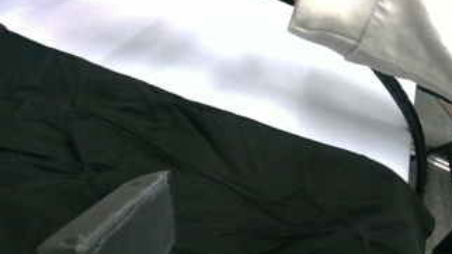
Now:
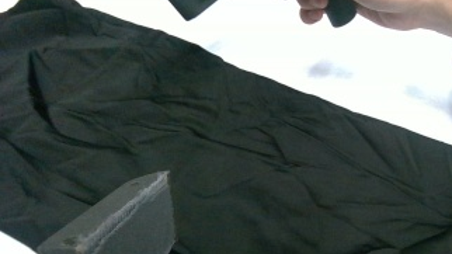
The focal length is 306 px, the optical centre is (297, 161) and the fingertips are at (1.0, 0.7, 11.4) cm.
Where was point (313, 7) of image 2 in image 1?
out of view
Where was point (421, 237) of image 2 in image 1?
out of view
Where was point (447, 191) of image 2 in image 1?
[296, 194]
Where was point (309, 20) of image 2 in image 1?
out of view
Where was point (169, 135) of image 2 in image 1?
out of view
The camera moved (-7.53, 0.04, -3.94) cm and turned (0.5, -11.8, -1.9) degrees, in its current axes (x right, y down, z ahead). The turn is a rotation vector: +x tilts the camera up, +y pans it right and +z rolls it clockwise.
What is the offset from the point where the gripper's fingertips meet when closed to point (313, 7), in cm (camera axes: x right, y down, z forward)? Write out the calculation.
Match in image 1: out of view, so can't triangulate
Depth by eye ≈ 24.0 cm
Right of the camera = (x - centre x) × depth / focal length = (313 - 297) × 24.0 / 306 = 1.3 cm
Down from the camera = (y - centre y) × depth / focal length = (7 - 161) × 24.0 / 306 = -12.1 cm
From the fingertips = (right, down, depth) - fingertips = (1.3, -12.1, 24.0) - (1.0, 0.7, 11.4) = (0.3, -12.8, 12.6) cm
Between the fingers? no
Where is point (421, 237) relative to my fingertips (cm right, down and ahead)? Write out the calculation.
Match in image 1: out of view, so can't triangulate
Depth by eye ≈ 20.8 cm
Right of the camera = (x - centre x) × depth / focal length = (421 - 297) × 20.8 / 306 = 8.4 cm
Down from the camera = (y - centre y) × depth / focal length = (237 - 161) × 20.8 / 306 = 5.2 cm
From the fingertips = (right, down, depth) - fingertips = (8.4, 5.2, 20.8) - (1.0, 0.7, 11.4) = (7.4, 4.5, 9.4) cm
Between the fingers? no
